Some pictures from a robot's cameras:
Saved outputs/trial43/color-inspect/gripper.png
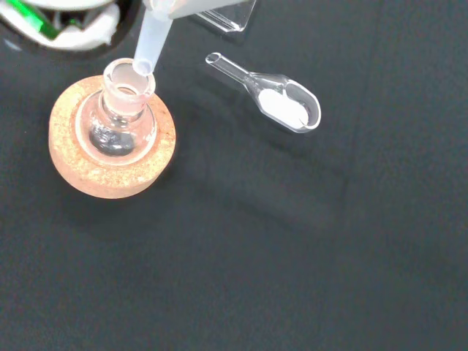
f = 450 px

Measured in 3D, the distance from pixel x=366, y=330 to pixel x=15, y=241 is 10 in.
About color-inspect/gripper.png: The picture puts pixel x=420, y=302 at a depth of 15 in.
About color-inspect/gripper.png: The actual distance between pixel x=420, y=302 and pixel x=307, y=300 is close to 4 in.
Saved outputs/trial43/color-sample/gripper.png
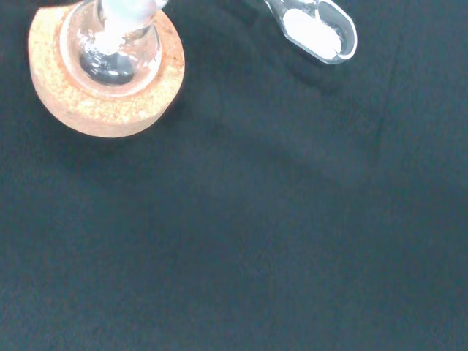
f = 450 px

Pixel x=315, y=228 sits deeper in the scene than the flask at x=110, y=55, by 3 in.
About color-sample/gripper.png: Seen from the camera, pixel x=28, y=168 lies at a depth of 9 in.
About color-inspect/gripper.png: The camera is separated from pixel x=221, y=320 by 12 in.
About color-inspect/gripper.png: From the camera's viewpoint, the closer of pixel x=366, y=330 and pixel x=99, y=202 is pixel x=99, y=202.
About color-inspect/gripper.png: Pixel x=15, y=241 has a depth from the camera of 11 in.
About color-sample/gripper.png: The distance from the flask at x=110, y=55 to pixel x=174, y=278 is 5 in.
